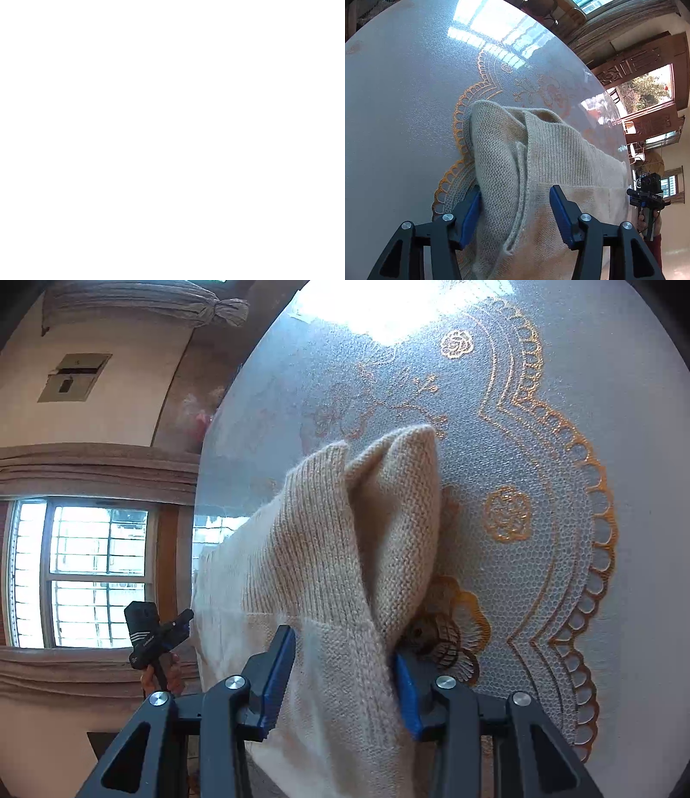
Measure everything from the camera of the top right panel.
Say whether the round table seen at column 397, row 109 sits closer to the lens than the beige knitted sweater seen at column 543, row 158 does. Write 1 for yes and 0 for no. 1
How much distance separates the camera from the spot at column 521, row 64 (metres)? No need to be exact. 0.21 m
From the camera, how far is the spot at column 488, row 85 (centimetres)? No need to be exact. 16 cm
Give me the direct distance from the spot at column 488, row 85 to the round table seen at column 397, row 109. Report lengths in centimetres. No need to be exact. 10 cm
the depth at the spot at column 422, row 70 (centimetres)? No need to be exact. 11 cm
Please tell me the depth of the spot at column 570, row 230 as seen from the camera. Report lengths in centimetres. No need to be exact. 7 cm
